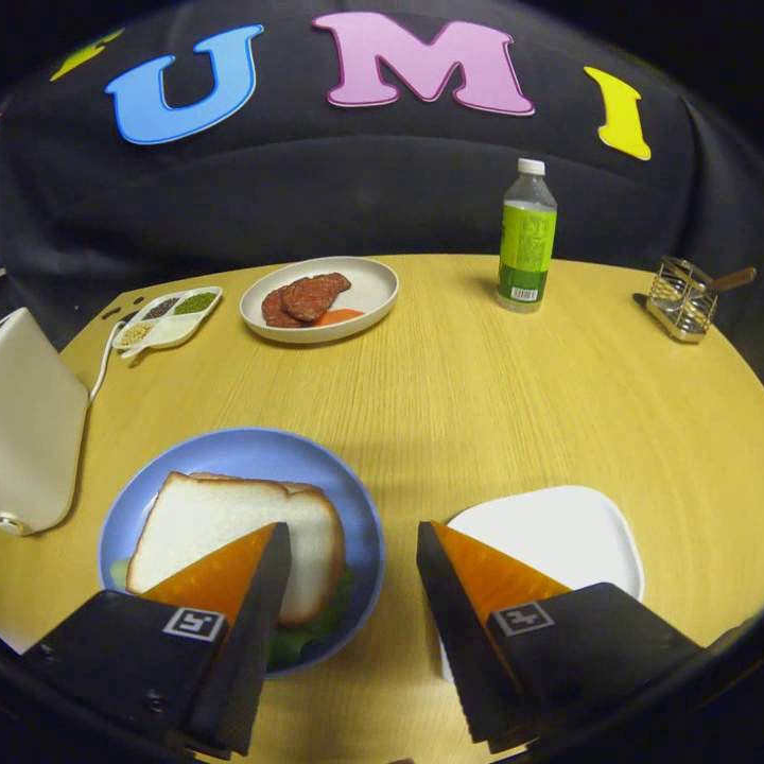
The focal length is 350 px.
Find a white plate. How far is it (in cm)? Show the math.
Location: (366, 291)
Edges: (239, 313), (398, 289)
Size in pixels = √((398 − 239)² + (313 − 289)²) = 161 px
Real size ≈ 20.7 cm
Distance from the camera = focal length × real size / size in pixels = 350 × 20.7 / 161 = 45.0 cm
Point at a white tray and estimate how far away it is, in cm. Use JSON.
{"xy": [568, 536], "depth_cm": 18.4}
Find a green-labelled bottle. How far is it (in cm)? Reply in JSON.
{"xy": [526, 238], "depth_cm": 31.0}
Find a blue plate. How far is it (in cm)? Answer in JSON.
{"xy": [220, 450], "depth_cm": 25.8}
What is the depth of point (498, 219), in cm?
50.0
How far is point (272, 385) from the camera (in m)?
0.340
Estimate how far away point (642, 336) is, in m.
0.319
